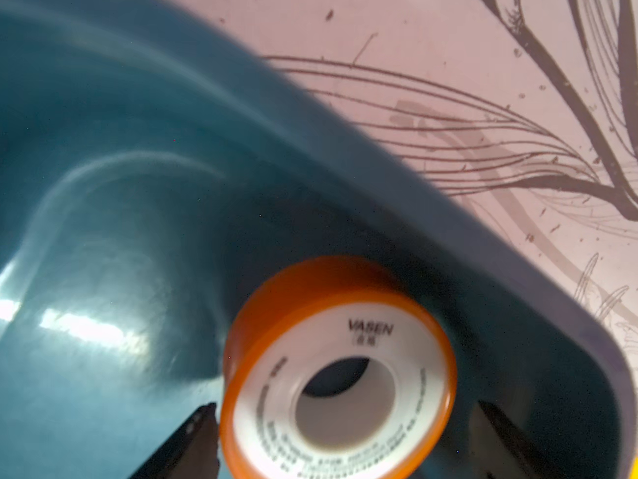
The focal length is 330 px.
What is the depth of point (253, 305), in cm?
9.7
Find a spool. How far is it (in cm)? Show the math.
Position in the image: (326, 456)
Edges: (242, 307), (409, 475)
Size in pixels = √((409 − 242)² + (475 − 307)²) = 237 px
Physical size ≈ 7.2 cm
Distance from the camera = focal length × physical size ÷ size in pixels = 330 × 7.2 ÷ 237 = 10.0 cm
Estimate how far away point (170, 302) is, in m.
0.099
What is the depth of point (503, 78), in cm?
11.6
